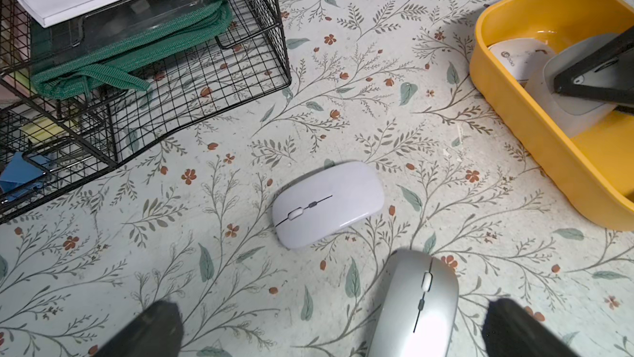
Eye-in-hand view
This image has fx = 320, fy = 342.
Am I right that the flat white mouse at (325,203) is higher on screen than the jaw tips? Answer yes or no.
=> Yes.
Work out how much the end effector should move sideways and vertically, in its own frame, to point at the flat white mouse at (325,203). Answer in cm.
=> Move the gripper 0.2 cm to the left and 10.5 cm down.
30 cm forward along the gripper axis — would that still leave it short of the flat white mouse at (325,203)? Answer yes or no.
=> No
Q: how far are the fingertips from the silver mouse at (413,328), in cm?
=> 19.6 cm away.
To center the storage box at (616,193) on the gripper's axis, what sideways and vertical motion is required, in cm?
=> The sideways and vertical offset from the gripper's axis to the storage box at (616,193) is 22.1 cm to the right and 6.3 cm down.
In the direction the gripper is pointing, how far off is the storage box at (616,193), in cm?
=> 13.8 cm or so.
